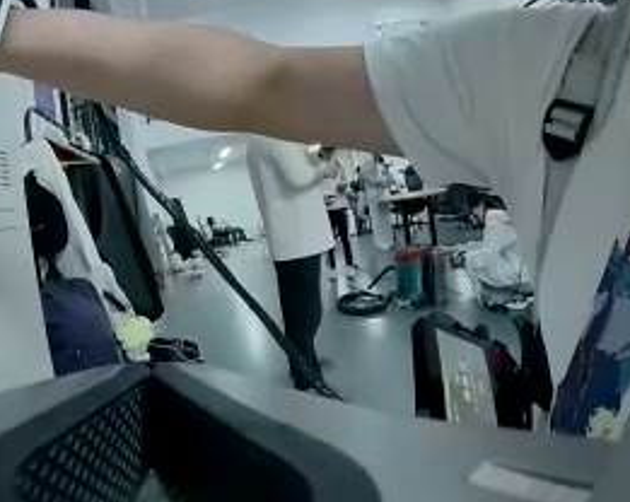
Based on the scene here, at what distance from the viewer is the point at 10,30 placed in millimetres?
149

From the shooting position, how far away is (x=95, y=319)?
91.2 cm

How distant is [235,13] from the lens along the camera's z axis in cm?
537.8

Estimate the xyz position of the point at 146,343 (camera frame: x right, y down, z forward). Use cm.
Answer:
(-52.2, 32.2, 110.0)

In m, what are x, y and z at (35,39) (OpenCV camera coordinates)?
(-0.173, -0.141, 0.163)

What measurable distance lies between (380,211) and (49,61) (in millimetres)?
4500

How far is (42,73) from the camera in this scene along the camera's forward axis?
182 mm

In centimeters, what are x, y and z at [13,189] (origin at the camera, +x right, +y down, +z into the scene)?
(-46.3, -8.7, 43.1)

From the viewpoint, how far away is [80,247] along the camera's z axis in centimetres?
96.2

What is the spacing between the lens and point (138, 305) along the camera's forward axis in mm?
1289

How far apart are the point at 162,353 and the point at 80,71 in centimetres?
164.6

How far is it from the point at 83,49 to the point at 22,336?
1.517 feet

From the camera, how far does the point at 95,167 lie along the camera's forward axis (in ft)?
3.947

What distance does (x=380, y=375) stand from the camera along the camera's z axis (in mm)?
2230

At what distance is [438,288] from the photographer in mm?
3140
